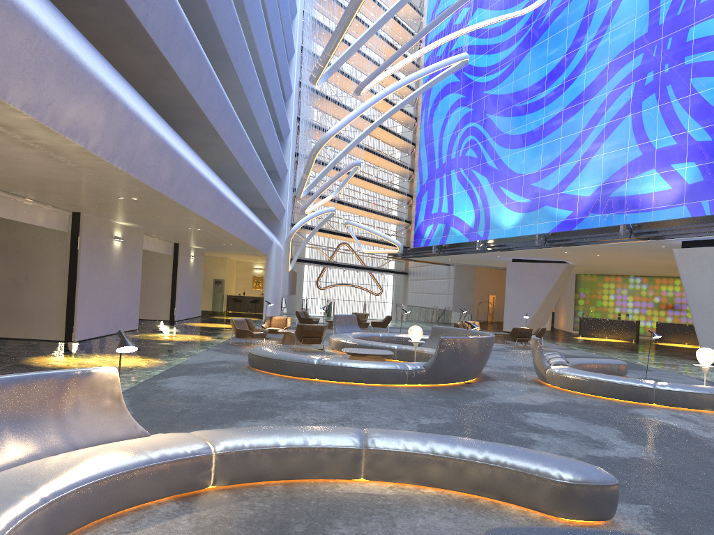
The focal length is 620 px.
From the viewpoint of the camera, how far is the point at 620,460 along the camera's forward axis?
23.3 ft

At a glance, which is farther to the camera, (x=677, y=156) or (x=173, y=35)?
(x=677, y=156)

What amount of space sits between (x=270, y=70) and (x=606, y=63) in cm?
1448

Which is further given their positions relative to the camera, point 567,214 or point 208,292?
point 208,292

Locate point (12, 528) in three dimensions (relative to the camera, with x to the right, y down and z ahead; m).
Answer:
(-1.90, 1.32, 3.41)

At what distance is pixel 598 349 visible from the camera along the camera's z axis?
25.1 m

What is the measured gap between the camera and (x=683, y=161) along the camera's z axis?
2186cm

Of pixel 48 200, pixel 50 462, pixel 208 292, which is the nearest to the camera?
pixel 50 462

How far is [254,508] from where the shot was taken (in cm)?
486

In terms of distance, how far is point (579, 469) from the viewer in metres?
5.04

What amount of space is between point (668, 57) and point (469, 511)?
23.0 meters

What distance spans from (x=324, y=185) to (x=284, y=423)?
23.9 m

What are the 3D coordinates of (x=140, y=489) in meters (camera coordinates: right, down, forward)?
(-1.63, 1.51, 4.64)

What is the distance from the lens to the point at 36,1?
6.48 metres

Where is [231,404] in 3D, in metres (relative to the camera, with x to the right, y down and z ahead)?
(-1.84, 1.70, 9.05)

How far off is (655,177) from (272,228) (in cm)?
2351

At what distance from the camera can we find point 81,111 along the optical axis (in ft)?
25.1

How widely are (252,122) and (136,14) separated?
18.6 m

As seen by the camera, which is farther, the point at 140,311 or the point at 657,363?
the point at 140,311

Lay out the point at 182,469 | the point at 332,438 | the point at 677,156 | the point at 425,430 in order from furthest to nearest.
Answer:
the point at 677,156 > the point at 425,430 > the point at 332,438 > the point at 182,469

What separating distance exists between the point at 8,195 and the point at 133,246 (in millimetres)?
7647

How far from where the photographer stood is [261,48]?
82.0 ft

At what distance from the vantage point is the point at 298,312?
90.3 ft
